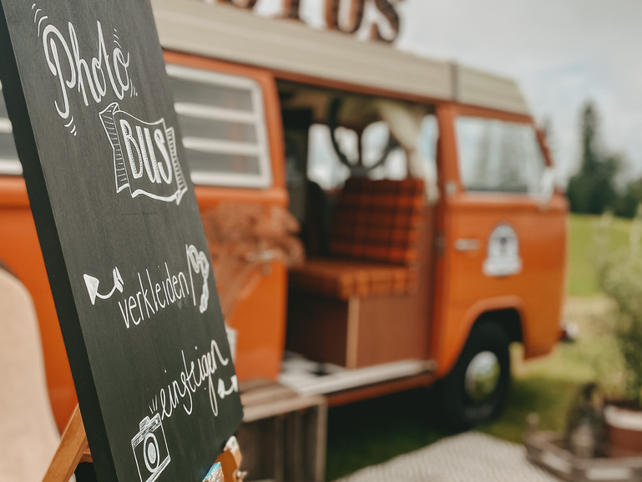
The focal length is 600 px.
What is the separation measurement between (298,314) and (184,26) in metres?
1.95

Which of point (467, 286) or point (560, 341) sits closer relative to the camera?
point (467, 286)

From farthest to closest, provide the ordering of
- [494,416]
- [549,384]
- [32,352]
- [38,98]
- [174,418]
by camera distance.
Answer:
[549,384]
[494,416]
[32,352]
[174,418]
[38,98]

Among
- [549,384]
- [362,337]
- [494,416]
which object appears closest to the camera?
[362,337]

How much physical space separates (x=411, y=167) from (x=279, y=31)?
1.33 metres

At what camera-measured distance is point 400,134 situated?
3704 mm

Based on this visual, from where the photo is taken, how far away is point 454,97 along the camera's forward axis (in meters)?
3.82

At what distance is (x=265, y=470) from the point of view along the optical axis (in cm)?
263

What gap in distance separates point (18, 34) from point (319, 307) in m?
3.05

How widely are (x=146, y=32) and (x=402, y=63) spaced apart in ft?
8.19

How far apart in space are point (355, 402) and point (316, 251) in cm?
123

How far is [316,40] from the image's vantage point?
3.10 metres

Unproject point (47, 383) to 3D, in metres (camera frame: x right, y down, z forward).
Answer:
(-1.01, 0.53, 2.19)

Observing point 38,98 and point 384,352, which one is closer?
point 38,98

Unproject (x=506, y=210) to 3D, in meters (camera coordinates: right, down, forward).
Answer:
(1.24, -0.20, 4.05)

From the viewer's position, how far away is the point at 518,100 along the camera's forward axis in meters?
4.29

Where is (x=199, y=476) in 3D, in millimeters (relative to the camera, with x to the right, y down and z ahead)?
(-213, 412, 1045)

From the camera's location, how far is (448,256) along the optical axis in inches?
147

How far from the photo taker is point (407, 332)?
3697 mm

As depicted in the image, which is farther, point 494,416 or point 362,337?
point 494,416

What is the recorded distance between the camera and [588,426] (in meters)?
3.35

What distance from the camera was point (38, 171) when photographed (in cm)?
75

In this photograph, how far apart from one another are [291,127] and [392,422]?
246cm
